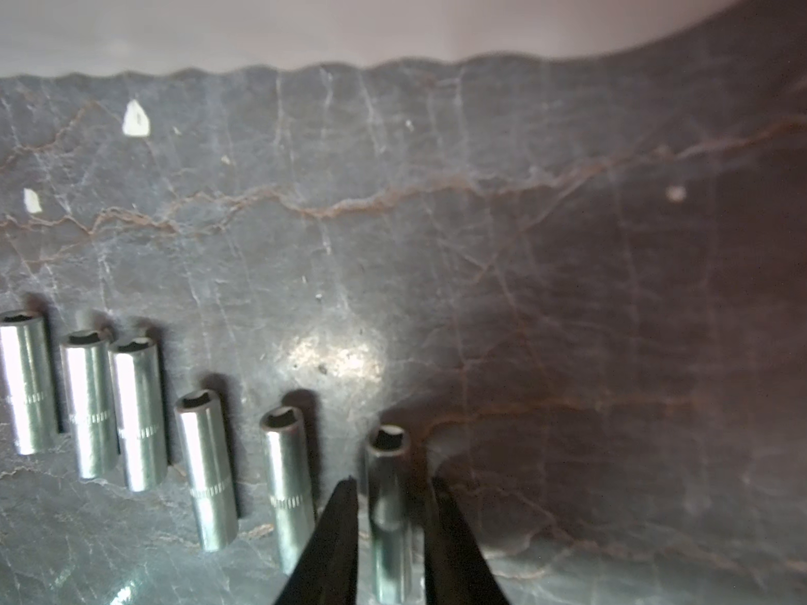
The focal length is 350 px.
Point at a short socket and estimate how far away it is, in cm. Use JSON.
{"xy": [83, 345], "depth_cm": 10.3}
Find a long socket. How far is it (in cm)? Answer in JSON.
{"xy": [21, 334], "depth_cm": 11.1}
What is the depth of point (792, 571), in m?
0.08
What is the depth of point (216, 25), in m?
0.08
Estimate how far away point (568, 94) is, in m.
0.07
